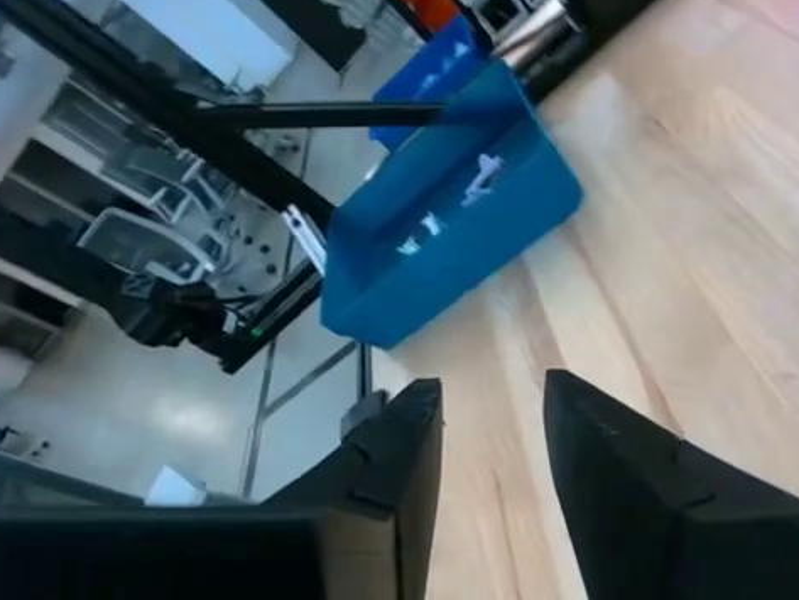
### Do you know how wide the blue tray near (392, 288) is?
about 27.0 centimeters

